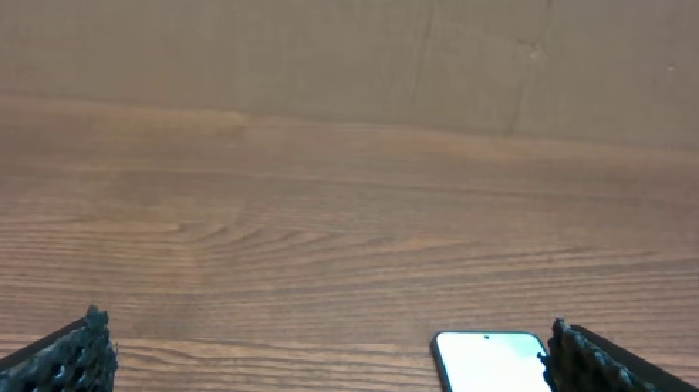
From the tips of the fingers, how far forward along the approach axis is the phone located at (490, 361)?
Roughly 14.6 cm ahead of the tips.
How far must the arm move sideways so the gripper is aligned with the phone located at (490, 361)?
For the phone located at (490, 361): 10.2 cm right.
